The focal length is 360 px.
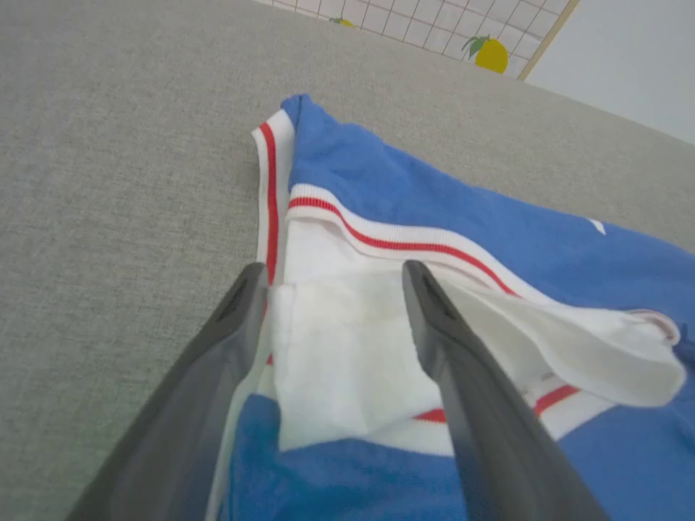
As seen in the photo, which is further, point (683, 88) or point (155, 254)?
point (683, 88)

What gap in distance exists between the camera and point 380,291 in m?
0.134

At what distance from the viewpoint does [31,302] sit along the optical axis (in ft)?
0.366

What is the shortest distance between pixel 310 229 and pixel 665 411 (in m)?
0.171

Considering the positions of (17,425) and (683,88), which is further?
(683,88)

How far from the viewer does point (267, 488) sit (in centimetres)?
10.1

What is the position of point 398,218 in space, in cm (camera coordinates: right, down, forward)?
(2.3, -1.9, 16.0)

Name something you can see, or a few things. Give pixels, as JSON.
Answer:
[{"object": "sleeve", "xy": [345, 347]}]

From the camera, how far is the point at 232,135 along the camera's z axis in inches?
7.00

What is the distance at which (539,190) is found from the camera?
0.231 metres

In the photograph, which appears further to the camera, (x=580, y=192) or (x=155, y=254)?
(x=580, y=192)

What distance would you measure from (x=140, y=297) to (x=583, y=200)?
266mm

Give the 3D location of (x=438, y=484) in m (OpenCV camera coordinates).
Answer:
(0.028, 0.070, 0.113)

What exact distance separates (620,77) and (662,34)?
130 millimetres

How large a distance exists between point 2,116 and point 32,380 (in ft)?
0.429

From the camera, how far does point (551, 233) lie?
7.52 inches

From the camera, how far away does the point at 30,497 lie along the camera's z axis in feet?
0.296

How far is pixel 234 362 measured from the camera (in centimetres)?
7.8
